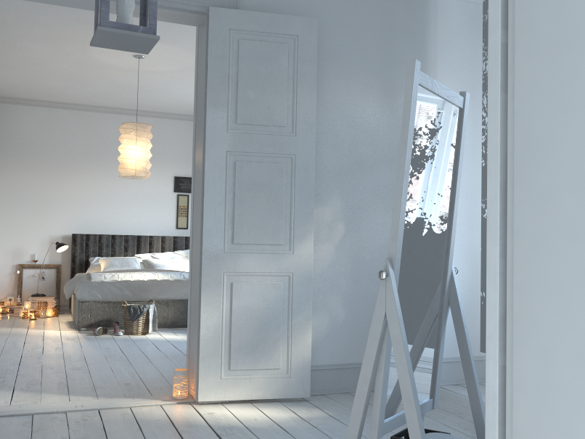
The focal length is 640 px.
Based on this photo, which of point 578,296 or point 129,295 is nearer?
point 578,296

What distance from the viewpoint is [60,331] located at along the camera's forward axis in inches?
266

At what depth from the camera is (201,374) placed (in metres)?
3.76

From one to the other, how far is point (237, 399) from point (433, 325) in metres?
1.89

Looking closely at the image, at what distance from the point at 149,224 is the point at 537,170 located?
847cm

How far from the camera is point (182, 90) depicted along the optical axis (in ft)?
26.1

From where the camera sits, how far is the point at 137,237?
906cm

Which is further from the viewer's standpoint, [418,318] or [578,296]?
[418,318]

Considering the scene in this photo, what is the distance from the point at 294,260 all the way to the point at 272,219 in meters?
0.28

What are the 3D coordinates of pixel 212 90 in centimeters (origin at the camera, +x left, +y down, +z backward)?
(47, -77, -383)

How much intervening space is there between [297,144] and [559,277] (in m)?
2.90

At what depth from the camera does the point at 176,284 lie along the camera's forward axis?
719 cm

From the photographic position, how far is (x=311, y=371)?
13.3ft

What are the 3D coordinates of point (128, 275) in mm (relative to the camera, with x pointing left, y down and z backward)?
(1789, 609, -7093)

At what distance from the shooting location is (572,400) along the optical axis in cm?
108

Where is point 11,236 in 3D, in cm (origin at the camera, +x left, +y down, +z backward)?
(371, 22, -865)

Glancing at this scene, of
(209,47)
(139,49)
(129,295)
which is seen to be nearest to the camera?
(139,49)

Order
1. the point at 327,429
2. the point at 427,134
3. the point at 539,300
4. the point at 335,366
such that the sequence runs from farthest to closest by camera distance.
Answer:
the point at 335,366
the point at 327,429
the point at 427,134
the point at 539,300

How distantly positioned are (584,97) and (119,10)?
1863 mm

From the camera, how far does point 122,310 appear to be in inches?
275

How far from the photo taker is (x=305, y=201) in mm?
3922

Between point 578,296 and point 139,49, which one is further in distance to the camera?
point 139,49

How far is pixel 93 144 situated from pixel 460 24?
5.99m
